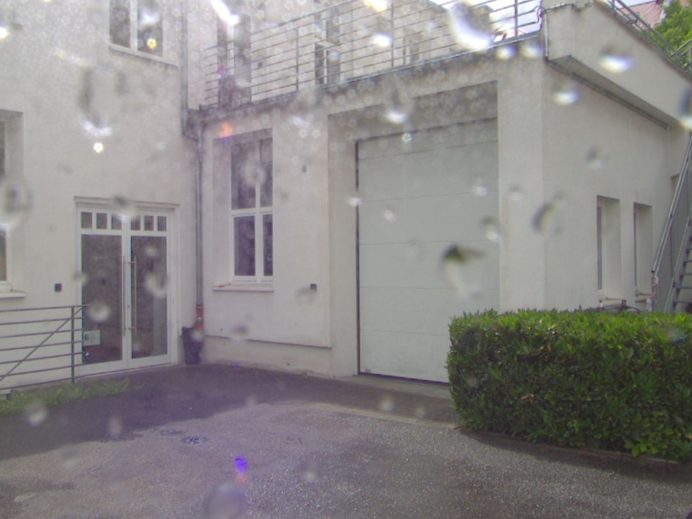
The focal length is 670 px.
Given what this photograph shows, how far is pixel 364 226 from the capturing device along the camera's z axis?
1024 cm

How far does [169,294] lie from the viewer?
1096 centimetres

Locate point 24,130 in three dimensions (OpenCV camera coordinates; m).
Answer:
(-4.41, -1.73, 8.70)

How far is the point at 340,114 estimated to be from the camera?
9673mm

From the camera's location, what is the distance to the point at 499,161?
9.07 meters

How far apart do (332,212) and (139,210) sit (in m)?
3.18

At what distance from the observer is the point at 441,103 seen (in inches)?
364

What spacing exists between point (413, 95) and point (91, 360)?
584 centimetres

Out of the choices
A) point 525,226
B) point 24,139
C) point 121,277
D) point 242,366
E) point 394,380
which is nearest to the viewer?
point 525,226

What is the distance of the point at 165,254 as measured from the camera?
11109mm

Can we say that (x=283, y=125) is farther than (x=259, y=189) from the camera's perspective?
No

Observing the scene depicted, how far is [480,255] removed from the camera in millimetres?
9212

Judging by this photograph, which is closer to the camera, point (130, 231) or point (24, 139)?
point (24, 139)

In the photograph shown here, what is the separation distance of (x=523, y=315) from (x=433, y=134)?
10.3 feet

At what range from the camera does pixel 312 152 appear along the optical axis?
986cm

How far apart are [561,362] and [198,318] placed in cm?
660

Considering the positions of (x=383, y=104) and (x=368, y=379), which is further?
(x=368, y=379)

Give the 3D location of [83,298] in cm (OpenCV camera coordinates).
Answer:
(-387, 55, 950)

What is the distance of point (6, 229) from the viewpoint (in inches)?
400

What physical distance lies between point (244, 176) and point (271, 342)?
310 centimetres

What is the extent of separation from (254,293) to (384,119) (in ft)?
10.5

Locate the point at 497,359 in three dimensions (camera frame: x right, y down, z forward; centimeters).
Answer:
(131, 85, 631)

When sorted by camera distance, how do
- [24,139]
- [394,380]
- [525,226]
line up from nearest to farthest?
[525,226]
[24,139]
[394,380]
